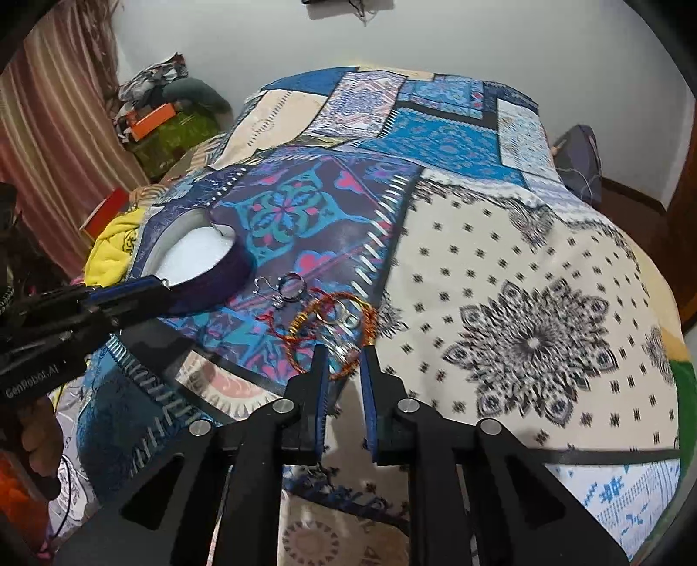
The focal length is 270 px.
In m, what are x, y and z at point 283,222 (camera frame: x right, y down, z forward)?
(-0.049, -0.057, 0.225)

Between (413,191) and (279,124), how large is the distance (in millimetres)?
467

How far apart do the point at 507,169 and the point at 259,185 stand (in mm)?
373

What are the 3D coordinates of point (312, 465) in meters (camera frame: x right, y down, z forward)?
(-0.008, 0.051, 0.066)

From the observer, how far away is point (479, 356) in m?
0.13

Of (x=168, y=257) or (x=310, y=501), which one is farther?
(x=168, y=257)

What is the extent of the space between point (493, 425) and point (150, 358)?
8.81 inches

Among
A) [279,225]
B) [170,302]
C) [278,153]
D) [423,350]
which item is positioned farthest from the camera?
[278,153]

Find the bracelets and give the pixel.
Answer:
(331, 322)

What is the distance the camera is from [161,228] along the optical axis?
272mm

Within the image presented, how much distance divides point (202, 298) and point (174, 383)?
6.9 cm

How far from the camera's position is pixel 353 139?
37.2 cm

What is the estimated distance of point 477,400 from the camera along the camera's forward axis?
113 mm

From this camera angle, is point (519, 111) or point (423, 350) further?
point (519, 111)

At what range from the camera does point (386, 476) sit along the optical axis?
0.12 m

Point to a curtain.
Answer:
[52, 144]

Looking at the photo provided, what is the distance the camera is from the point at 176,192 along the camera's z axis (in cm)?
39.0

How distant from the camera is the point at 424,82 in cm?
48.8

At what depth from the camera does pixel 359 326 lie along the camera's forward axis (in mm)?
179
